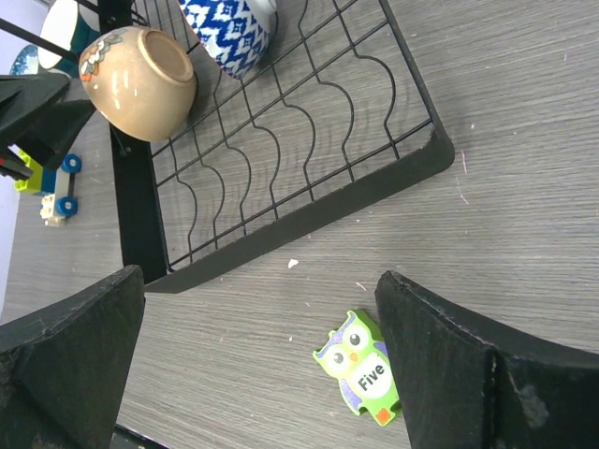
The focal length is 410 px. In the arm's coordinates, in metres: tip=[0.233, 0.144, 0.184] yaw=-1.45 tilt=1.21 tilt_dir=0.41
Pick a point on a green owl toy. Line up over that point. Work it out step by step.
Green owl toy: pixel (353, 355)
Going straight down, the gripper lands at: (413, 301)
Error right in the picture ≈ -0.039 m
Error up in the picture ≈ -0.037 m
Picture right, in the arm's axes = (cos(yaw), sin(yaw)) = (cos(-1.45), sin(-1.45)) = (0.121, -0.993)
Picture up, in the arm's axes = (-sin(yaw), cos(yaw)) = (0.993, 0.121)
Move = error right * picture right + error up * picture up = -0.039 * (0.121, -0.993) + (-0.037) * (0.993, 0.121) = (-0.041, 0.034) m
Target = tip + move = (0.233, 0.144) + (-0.041, 0.034) = (0.192, 0.178) m
Length of the move = sqrt((-0.041)^2 + 0.034^2) = 0.053 m
Lined up before moving (within 0.02 m)? 0.053 >= 0.02, so no
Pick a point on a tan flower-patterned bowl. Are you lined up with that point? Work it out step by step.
Tan flower-patterned bowl: pixel (136, 65)
Going straight down, the gripper lands at: (413, 301)
Error right in the picture ≈ -0.187 m
Error up in the picture ≈ 0.207 m
Picture right, in the arm's axes = (cos(yaw), sin(yaw)) = (cos(-1.45), sin(-1.45)) = (0.121, -0.993)
Picture up, in the arm's axes = (-sin(yaw), cos(yaw)) = (0.993, 0.121)
Move = error right * picture right + error up * picture up = -0.187 * (0.121, -0.993) + 0.207 * (0.993, 0.121) = (0.183, 0.211) m
Target = tip + move = (0.233, 0.144) + (0.183, 0.211) = (0.416, 0.355) m
Length of the move = sqrt(0.183^2 + 0.211^2) = 0.279 m
Lined up (within 0.02 m)? 0.279 >= 0.02, so no
